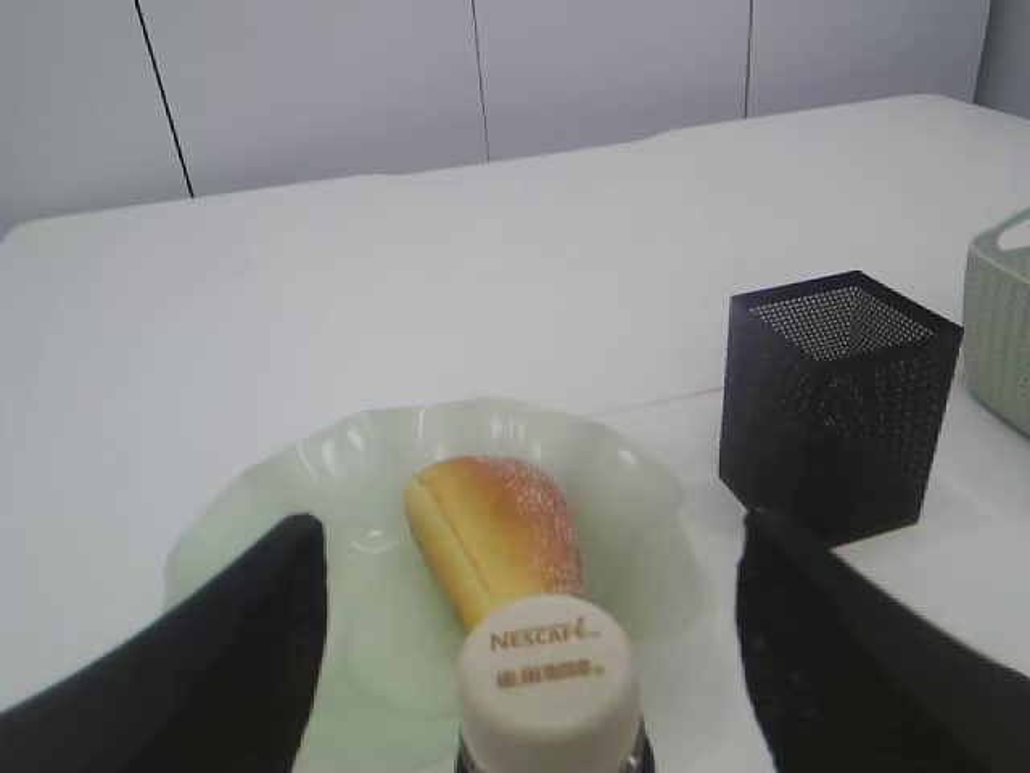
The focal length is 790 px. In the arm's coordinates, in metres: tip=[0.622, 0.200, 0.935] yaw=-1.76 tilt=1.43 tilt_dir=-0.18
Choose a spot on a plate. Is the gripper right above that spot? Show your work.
Plate: pixel (383, 715)
Going straight down, the gripper lands at: (538, 676)
Gap right in the picture ~ -0.065 m
Gap up in the picture ~ 0.118 m (as if seen from straight overhead; perspective puts the point's pixel below the landing spot)
Picture right, in the arm's axes = (cos(yaw), sin(yaw)) = (cos(-1.76), sin(-1.76)) = (-0.188, -0.982)
Picture up, in the arm's axes = (-sin(yaw), cos(yaw)) = (0.982, -0.188)
Move = gap right * picture right + gap up * picture up = -0.065 * (-0.188, -0.982) + 0.118 * (0.982, -0.188) = (0.128, 0.042) m
Goal = tip + move = (0.622, 0.200) + (0.128, 0.042) = (0.750, 0.242) m
Length of the move = sqrt(0.128**2 + 0.042**2) = 0.135 m
Lined up (within 0.02 m)? 0.135 >= 0.02, so no
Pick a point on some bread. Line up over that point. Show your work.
Bread: pixel (488, 519)
Going straight down, the gripper lands at: (538, 676)
Gap right in the picture ~ -0.021 m
Gap up in the picture ~ 0.165 m
Picture right, in the arm's axes = (cos(yaw), sin(yaw)) = (cos(-1.76), sin(-1.76)) = (-0.188, -0.982)
Picture up, in the arm's axes = (-sin(yaw), cos(yaw)) = (0.982, -0.188)
Move = gap right * picture right + gap up * picture up = -0.021 * (-0.188, -0.982) + 0.165 * (0.982, -0.188) = (0.166, -0.010) m
Goal = tip + move = (0.622, 0.200) + (0.166, -0.010) = (0.788, 0.190) m
Length of the move = sqrt(0.166**2 + (-0.010)**2) = 0.166 m
Lined up before moving (within 0.02 m)? 0.166 >= 0.02, so no
